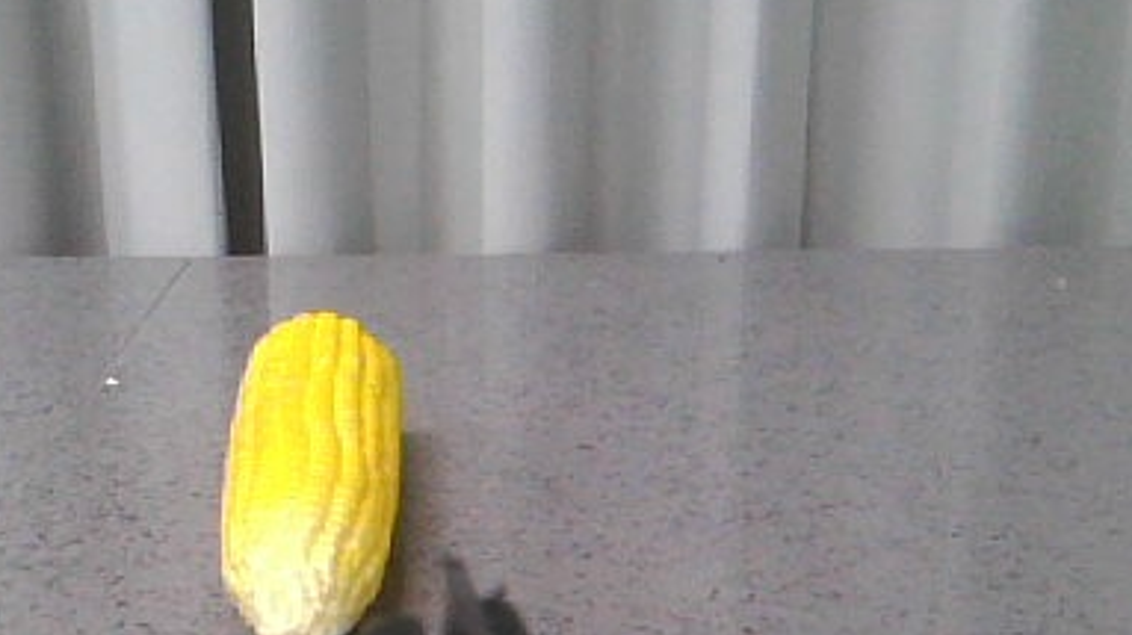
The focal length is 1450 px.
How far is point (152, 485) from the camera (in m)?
0.47
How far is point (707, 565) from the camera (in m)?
0.41
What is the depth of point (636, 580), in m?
0.40
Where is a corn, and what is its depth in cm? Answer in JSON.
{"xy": [308, 503], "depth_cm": 35.2}
